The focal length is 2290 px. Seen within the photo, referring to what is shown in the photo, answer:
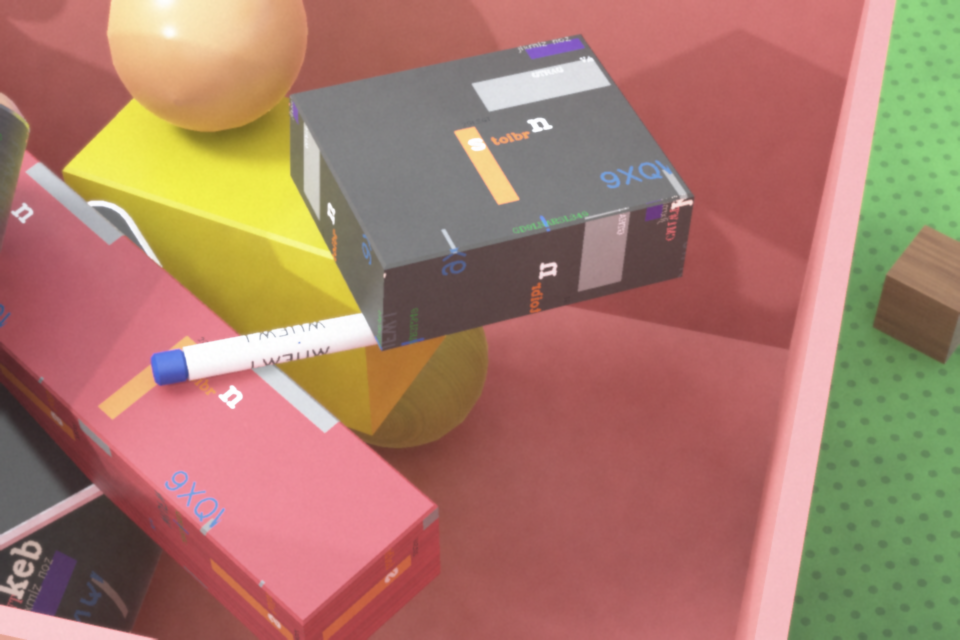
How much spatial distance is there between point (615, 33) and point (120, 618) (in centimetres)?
23.0

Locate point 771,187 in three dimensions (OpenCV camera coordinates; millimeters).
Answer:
(93, -43, 735)

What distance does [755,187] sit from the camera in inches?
29.01

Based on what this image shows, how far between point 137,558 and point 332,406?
7.4 centimetres

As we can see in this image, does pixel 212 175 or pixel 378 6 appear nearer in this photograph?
pixel 212 175

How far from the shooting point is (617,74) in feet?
2.339

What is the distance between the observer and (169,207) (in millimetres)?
647

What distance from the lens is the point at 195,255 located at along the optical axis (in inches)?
25.79

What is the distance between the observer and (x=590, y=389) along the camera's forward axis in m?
0.780

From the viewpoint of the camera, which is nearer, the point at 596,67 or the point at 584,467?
the point at 596,67

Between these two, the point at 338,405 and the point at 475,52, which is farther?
the point at 475,52

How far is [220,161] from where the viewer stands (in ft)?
2.160

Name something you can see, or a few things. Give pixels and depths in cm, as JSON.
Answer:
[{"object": "box", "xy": [486, 189], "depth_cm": 58.5}]

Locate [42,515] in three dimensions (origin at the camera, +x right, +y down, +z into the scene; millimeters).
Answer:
(-116, 52, 606)

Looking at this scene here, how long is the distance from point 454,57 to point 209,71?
0.114 m

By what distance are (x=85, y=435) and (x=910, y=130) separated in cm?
39.8

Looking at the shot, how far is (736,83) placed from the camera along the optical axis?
27.73 inches

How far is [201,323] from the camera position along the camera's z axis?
1.958ft
